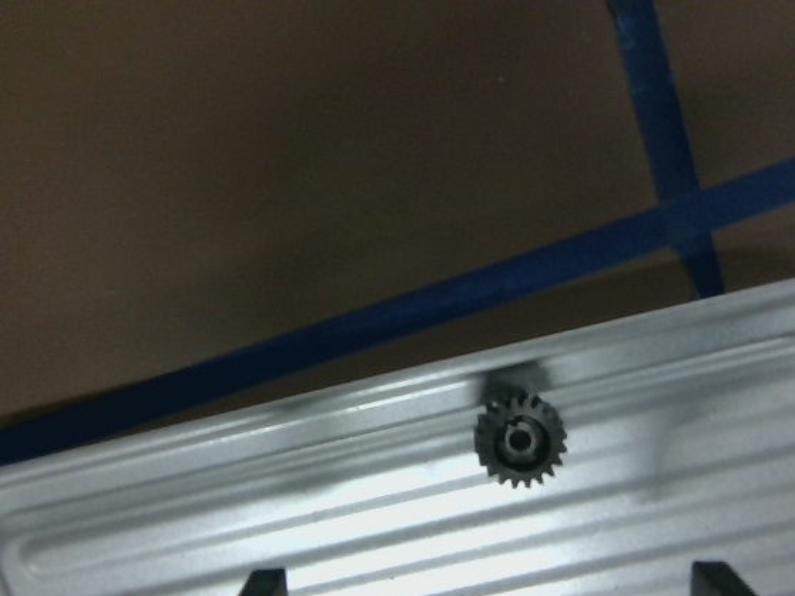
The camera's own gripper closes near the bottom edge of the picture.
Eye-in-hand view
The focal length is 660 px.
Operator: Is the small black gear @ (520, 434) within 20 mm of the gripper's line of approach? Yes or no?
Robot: No
